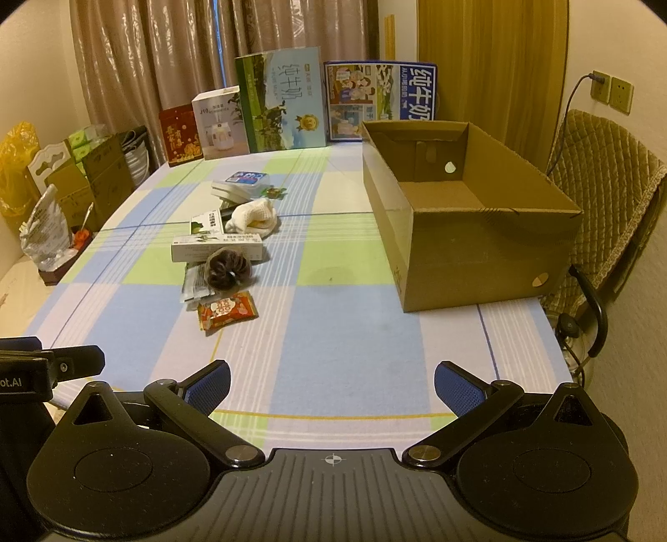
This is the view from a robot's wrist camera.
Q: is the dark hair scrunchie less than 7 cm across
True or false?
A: True.
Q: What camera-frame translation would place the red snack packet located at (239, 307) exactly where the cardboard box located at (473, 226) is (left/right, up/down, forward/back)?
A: Right by 23.7 cm, up by 8.0 cm, back by 8.1 cm.
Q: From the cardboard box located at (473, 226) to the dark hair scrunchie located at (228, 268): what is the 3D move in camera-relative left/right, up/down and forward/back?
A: Left by 25.8 cm, down by 3.3 cm, forward by 9.8 cm.
